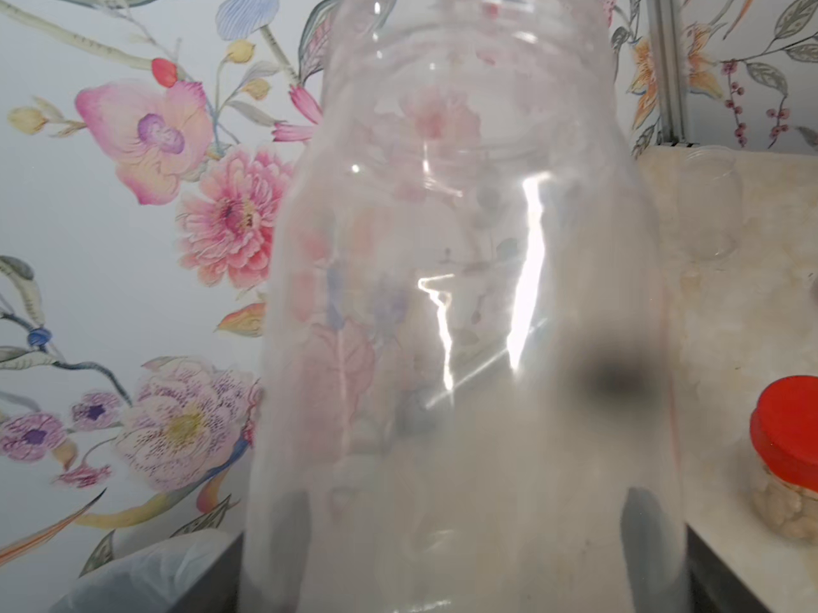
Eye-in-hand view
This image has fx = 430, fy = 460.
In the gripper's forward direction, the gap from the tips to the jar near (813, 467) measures 13.1 centimeters.
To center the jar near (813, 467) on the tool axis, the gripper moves 22.2 centimeters to the right and 14.2 centimeters down.
